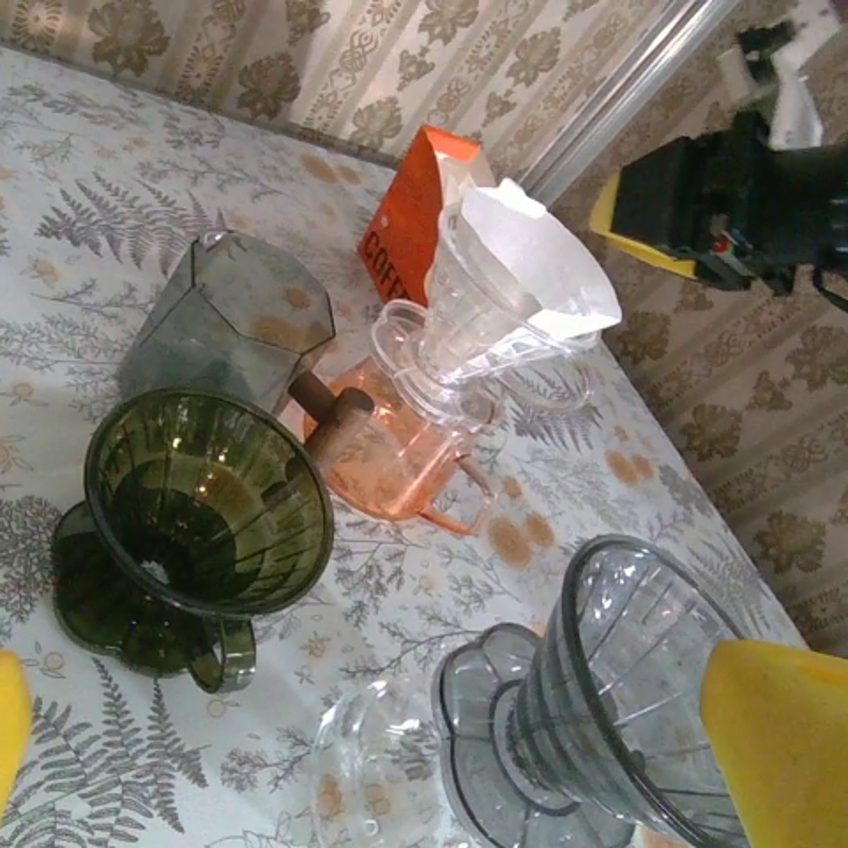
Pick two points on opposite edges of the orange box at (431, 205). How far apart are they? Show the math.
True size ≈ 14.0 cm
Endpoints: (383, 298), (465, 140)
Apparent size = √((465 − 383)² + (298 − 140)²) = 178 px
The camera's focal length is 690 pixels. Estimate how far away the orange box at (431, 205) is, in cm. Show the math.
Depth = focal length × true size / apparent size = 690 × 14.0 / 178 = 54.3 cm
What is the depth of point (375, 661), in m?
0.371
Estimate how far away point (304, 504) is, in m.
0.307
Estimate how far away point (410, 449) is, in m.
0.396
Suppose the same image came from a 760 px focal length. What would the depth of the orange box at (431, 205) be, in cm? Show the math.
Depth = focal length × true size / apparent size = 760 × 14.0 / 178 = 59.8 cm
